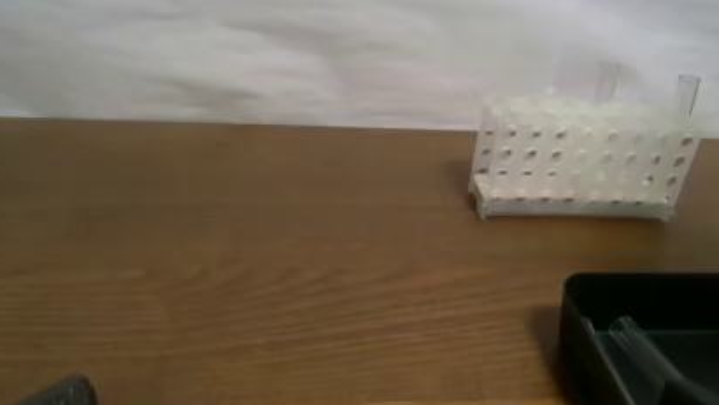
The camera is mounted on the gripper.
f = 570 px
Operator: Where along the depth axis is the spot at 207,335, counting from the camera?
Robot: approximately 0.348 m
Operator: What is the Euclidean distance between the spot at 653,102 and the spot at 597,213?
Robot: approximately 0.242 m
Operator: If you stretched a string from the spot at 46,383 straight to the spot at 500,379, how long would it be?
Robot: approximately 0.253 m
